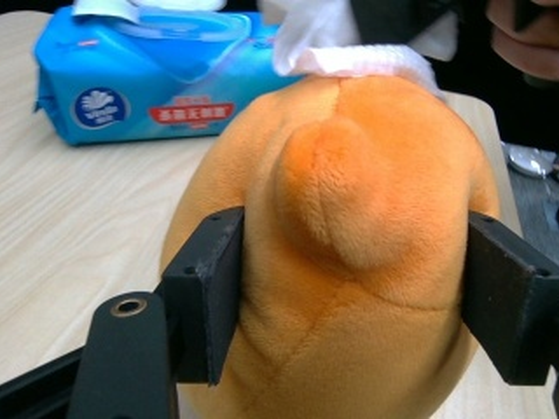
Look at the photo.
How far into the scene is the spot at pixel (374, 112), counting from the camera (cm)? 8.6 cm
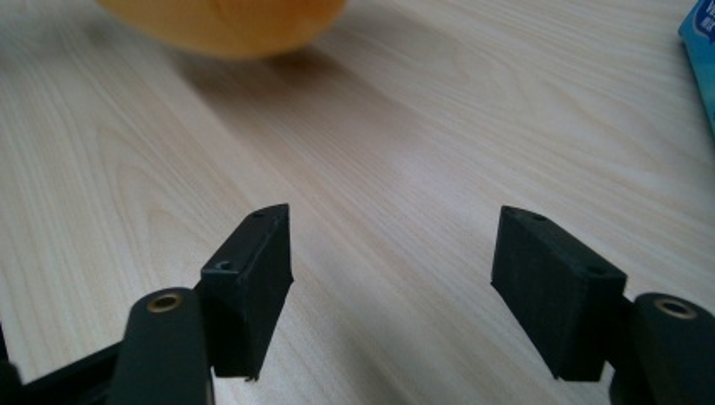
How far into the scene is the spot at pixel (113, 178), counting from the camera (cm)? 18.4 cm
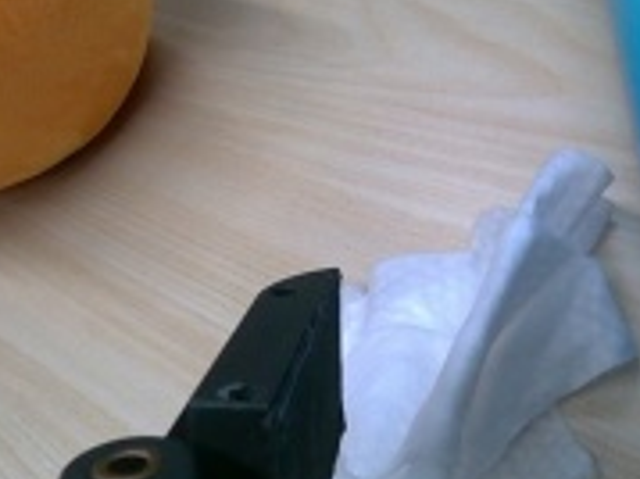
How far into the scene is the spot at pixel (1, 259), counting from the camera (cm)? 25.1 cm
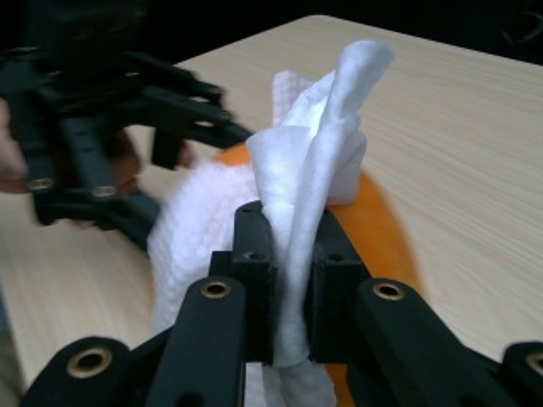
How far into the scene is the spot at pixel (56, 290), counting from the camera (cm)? 25.8 cm
